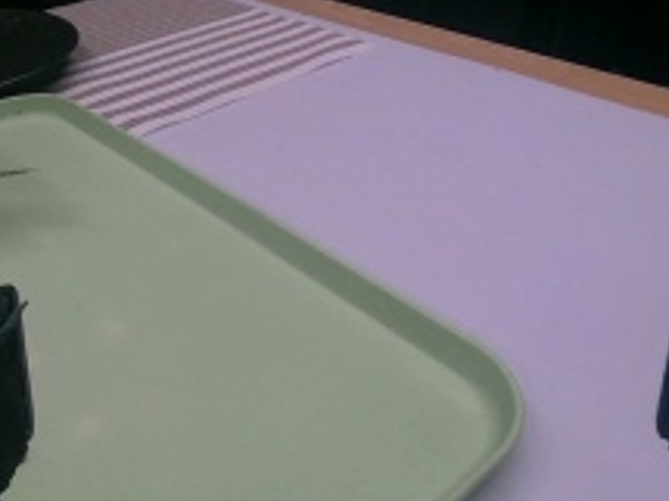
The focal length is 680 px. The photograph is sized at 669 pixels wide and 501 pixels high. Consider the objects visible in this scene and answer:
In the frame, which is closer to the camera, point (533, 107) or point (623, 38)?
point (533, 107)

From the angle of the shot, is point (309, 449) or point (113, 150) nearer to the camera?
point (309, 449)

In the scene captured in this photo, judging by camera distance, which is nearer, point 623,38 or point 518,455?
point 518,455

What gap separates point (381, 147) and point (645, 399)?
20.8 centimetres

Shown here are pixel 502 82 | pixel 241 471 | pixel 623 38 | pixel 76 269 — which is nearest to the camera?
pixel 241 471

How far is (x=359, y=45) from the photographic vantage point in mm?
546

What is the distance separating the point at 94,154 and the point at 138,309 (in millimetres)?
150

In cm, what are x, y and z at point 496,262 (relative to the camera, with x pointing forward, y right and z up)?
(30.9, 7.2, -0.6)

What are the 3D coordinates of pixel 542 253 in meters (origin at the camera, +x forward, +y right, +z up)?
(0.316, 0.094, -0.002)

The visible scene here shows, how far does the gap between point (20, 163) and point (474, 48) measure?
1.162 ft

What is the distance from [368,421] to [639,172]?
0.770 ft

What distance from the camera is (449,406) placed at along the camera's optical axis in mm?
233

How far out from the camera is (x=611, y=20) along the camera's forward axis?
1495 millimetres

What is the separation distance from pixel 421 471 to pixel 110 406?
4.24 inches

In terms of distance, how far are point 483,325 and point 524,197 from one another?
10.4cm

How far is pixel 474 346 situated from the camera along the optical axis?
9.45 inches

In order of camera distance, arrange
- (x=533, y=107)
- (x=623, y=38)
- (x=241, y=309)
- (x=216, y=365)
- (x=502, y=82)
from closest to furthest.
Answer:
(x=216, y=365) → (x=241, y=309) → (x=533, y=107) → (x=502, y=82) → (x=623, y=38)

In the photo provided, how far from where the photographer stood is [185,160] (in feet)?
1.271

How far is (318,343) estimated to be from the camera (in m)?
0.258

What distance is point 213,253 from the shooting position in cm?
30.4

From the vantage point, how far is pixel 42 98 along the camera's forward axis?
16.84 inches

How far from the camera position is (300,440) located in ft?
0.723

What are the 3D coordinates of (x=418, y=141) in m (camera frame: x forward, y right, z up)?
(0.407, 0.049, 0.064)
